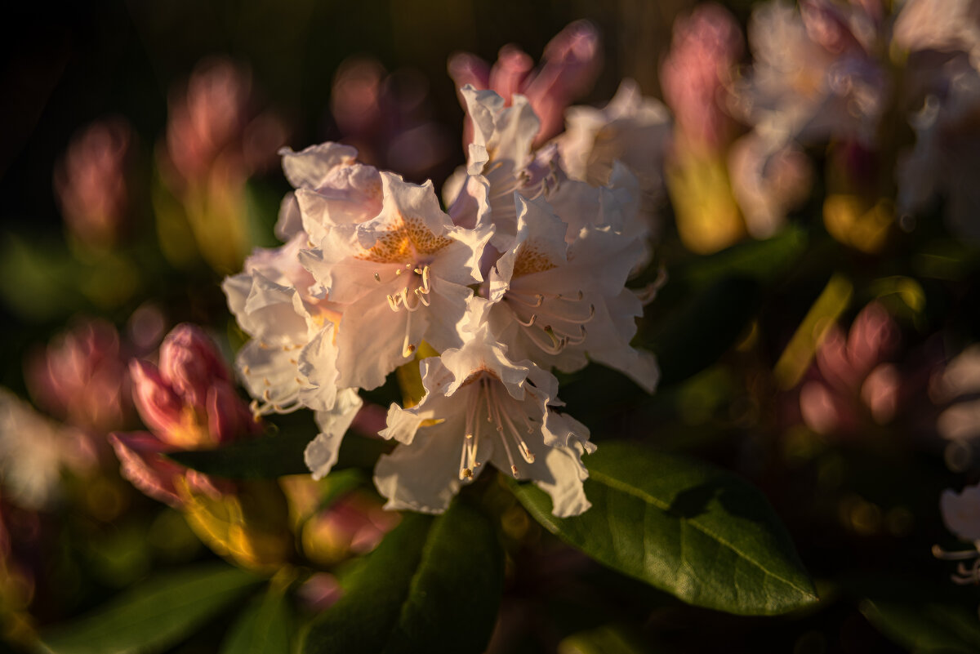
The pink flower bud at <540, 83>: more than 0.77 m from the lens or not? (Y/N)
N

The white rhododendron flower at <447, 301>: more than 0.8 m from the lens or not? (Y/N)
N

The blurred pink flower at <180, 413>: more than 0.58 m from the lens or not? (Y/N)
N

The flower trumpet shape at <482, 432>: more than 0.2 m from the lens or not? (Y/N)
Y

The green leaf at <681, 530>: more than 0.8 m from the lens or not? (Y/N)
N

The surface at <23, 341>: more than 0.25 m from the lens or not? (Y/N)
Y

